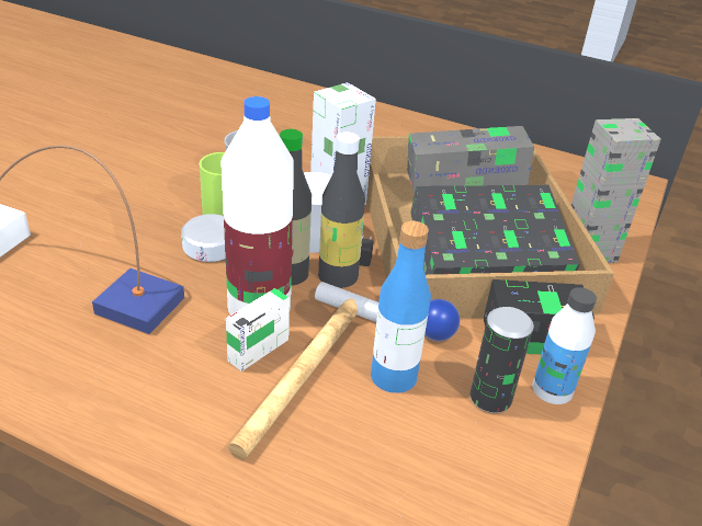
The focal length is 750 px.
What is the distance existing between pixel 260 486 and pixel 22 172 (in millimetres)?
775

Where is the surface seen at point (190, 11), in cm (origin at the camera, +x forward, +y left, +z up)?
(173.9, 37.1, 58.1)

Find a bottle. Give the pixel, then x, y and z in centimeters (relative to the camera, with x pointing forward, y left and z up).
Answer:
[566,349], at (89.3, -25.5, -10.2)

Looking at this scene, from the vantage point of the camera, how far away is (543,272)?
1.04 metres

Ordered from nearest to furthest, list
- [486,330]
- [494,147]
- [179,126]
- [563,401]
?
[486,330]
[563,401]
[494,147]
[179,126]

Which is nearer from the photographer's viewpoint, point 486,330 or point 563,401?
point 486,330

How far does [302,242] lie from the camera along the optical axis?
1062mm

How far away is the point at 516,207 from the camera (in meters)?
1.15

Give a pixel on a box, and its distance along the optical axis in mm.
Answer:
(470, 157), 1210 mm

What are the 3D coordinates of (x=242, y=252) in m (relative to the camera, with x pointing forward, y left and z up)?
(0.953, 0.137, 0.013)

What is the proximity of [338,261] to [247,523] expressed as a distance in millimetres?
407

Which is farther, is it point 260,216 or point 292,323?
point 292,323

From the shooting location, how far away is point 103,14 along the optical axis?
1859 millimetres

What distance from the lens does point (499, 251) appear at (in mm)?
1087

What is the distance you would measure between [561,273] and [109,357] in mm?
614

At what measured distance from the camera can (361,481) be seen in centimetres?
83.7

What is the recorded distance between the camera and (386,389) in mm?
945

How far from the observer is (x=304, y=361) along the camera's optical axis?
0.94 metres

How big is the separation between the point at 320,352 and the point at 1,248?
512mm
